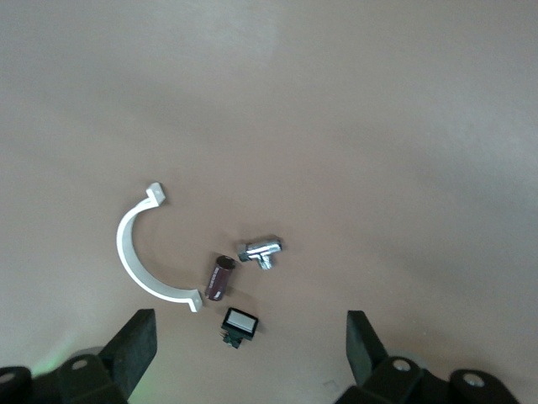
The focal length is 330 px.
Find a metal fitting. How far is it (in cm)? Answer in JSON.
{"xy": [258, 250], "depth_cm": 43.5}
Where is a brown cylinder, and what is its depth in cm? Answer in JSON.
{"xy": [224, 264], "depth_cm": 45.3}
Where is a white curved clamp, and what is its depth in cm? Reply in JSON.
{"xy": [152, 285], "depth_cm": 49.3}
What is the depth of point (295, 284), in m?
0.467
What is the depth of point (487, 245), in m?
0.401
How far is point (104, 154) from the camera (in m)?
0.444
